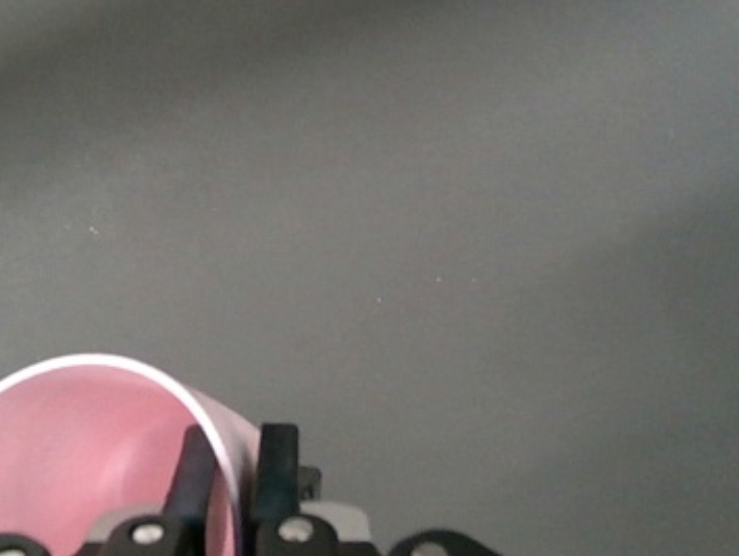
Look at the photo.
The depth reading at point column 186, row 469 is six inches.
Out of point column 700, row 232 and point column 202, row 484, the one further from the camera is point column 700, row 232.
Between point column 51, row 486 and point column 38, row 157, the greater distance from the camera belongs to point column 38, row 157.
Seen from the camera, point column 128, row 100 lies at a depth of twenty-one inches.
